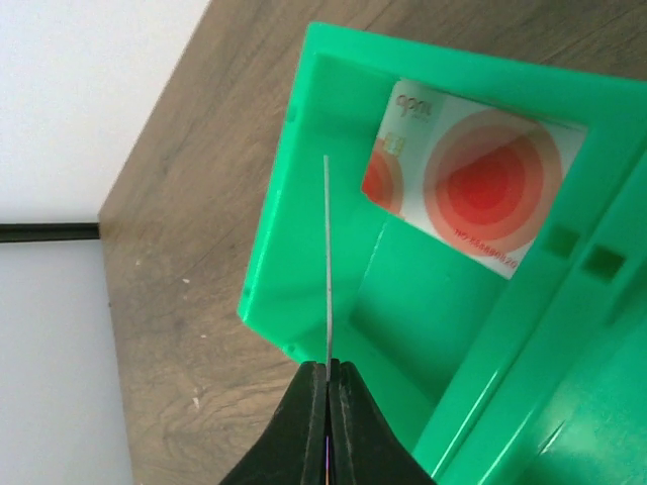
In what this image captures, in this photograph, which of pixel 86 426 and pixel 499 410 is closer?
pixel 499 410

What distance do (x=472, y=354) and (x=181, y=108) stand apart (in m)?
0.432

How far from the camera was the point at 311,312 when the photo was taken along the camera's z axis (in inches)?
8.86

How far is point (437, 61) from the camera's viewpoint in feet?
0.365

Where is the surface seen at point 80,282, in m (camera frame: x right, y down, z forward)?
(-0.484, 0.080, 0.785)

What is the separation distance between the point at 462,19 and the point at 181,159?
35.0 cm

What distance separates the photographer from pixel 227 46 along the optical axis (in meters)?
0.358

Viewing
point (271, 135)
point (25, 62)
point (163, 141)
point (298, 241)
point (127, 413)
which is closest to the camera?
point (298, 241)

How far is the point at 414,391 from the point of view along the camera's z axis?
211 mm

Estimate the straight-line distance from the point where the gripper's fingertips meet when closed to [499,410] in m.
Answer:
0.045

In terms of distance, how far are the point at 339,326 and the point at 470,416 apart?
141 millimetres

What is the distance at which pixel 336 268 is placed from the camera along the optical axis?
0.715ft

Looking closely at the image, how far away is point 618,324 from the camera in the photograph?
13.8 cm

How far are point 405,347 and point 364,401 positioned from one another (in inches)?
6.08

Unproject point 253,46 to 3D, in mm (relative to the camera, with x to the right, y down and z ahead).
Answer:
(-57, -162, 326)

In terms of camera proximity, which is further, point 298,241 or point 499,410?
point 298,241

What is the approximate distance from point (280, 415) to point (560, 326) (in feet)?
0.216

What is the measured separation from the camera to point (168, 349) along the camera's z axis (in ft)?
1.696

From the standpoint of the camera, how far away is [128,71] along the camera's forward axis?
447mm

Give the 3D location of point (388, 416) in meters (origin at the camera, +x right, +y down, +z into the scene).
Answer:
(0.033, 0.085, 0.192)

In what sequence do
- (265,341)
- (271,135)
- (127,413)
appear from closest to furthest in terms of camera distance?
(271,135) < (265,341) < (127,413)

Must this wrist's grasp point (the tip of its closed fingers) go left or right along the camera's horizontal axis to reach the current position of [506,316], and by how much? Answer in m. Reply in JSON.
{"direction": "right", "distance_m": 0.045}

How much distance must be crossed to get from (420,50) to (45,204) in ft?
2.568

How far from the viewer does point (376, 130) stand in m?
0.182

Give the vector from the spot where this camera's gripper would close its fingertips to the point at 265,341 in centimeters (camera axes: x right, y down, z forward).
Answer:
(-4.9, 4.9, 23.8)

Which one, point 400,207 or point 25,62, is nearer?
point 400,207

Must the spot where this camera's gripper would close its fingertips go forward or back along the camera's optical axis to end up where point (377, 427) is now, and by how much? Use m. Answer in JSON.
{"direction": "back", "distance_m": 0.032}
